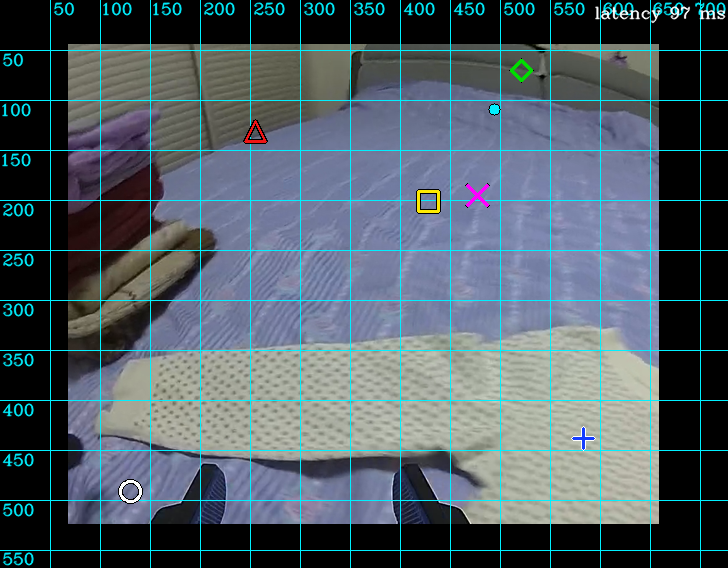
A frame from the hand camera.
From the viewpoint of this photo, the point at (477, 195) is 50.7 cm away.
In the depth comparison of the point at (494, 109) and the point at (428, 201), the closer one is the point at (428, 201).
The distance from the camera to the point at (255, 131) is 183.6 cm.
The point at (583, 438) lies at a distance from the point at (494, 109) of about 133.7 cm.
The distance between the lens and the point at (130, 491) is 18.2 cm.
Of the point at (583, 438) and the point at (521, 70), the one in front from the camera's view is the point at (583, 438).
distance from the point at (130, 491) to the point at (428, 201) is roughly 44.9 cm
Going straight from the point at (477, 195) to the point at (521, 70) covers 144.2 cm.
